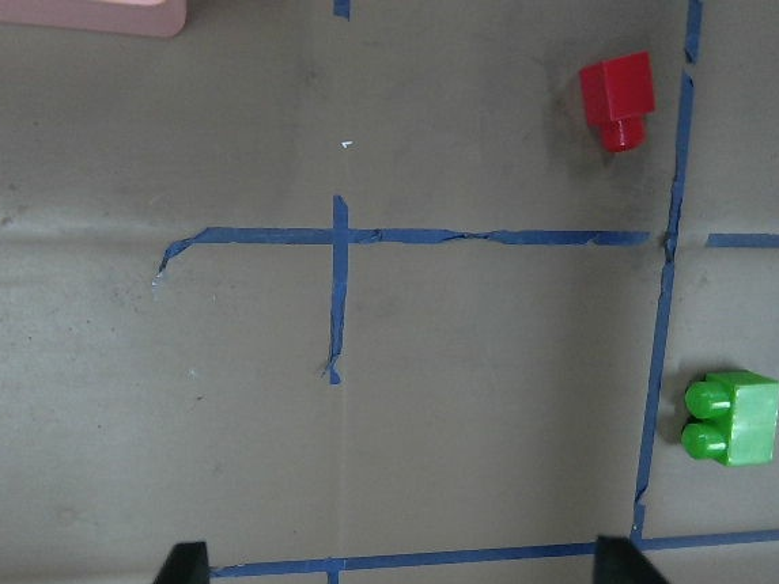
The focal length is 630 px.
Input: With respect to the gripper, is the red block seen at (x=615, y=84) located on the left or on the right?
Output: Hmm, right.
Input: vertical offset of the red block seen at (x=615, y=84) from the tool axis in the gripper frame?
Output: It's 7.1 in up.
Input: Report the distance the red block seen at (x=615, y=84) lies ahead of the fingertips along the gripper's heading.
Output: 9.9 in ahead.
